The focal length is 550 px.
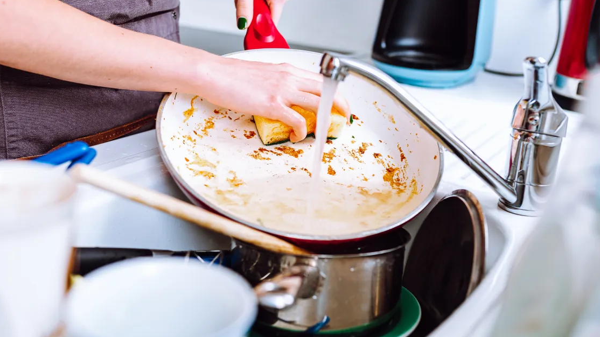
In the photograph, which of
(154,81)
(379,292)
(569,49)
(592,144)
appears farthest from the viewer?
(569,49)

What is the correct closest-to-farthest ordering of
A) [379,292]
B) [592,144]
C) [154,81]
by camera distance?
[592,144], [379,292], [154,81]

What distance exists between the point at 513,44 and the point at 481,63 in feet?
0.51

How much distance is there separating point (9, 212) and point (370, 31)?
134cm

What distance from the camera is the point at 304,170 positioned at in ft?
2.61

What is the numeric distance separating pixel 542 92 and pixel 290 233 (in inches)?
12.7

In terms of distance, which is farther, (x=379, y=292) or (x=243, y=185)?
(x=243, y=185)

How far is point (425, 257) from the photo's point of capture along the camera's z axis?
70 cm

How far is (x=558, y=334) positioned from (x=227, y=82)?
1.83ft

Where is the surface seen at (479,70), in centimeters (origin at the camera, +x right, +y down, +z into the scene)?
(43, -23, 132)

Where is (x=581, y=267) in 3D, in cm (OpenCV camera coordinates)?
(15, 5, 30)

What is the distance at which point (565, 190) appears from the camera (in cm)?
31

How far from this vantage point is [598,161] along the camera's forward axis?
0.99ft

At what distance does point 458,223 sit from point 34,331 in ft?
1.57

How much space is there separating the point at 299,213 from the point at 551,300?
16.1 inches

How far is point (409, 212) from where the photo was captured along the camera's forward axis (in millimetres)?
689

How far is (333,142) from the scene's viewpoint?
33.5 inches

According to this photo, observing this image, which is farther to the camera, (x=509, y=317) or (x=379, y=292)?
(x=379, y=292)

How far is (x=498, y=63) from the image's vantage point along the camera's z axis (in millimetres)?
1411

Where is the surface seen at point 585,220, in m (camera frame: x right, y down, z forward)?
(0.15, 0.03, 0.30)

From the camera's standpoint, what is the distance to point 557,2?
4.27ft

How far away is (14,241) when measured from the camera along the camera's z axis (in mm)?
281

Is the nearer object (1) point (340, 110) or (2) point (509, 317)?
(2) point (509, 317)
